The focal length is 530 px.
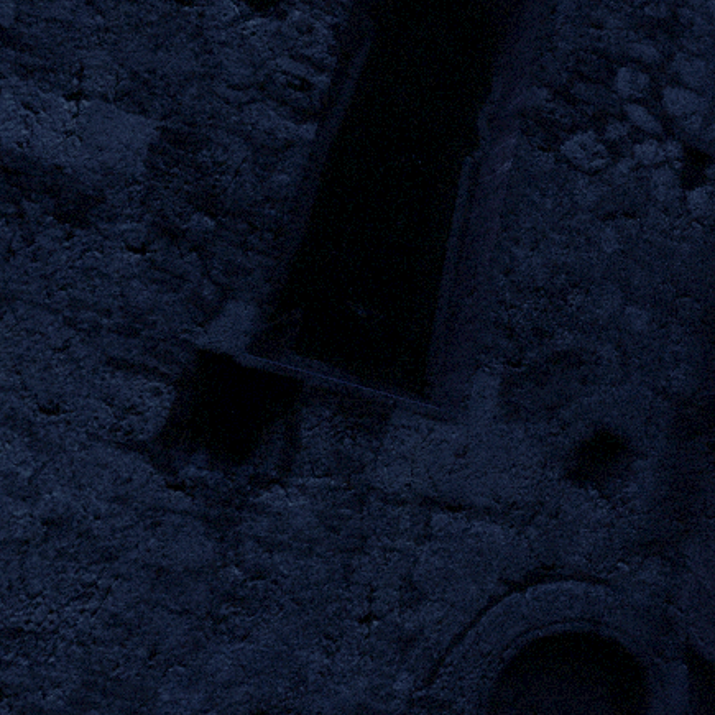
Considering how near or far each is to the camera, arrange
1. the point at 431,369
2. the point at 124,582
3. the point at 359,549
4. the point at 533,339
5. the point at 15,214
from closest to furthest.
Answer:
the point at 15,214 < the point at 124,582 < the point at 359,549 < the point at 533,339 < the point at 431,369

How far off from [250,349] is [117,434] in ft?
2.39

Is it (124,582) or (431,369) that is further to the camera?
(431,369)

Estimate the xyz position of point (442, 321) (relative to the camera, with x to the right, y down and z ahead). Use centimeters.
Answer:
(45, -20, 282)

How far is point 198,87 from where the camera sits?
212cm

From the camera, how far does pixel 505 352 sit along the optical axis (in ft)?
8.38

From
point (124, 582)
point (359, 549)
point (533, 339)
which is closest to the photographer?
point (124, 582)

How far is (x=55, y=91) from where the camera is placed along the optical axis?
1.97 m

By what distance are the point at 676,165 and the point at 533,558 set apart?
7.00ft

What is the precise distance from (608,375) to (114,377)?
2.32 metres

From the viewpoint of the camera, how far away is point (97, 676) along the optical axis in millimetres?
2135

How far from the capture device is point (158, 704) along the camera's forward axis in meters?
2.20

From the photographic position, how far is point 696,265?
2.83 m

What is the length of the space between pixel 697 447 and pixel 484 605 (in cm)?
137

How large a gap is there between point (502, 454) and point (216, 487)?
4.34ft

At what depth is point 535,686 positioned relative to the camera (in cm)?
267

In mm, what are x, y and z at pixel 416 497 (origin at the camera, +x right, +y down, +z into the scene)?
(260, 622, 2465)

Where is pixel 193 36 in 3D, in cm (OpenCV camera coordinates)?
(-70, -137, 210)

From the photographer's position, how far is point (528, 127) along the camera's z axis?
254 cm

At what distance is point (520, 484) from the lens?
2603 millimetres

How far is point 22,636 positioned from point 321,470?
1304 millimetres

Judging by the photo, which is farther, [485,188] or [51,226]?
[485,188]

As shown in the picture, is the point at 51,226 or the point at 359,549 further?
the point at 359,549
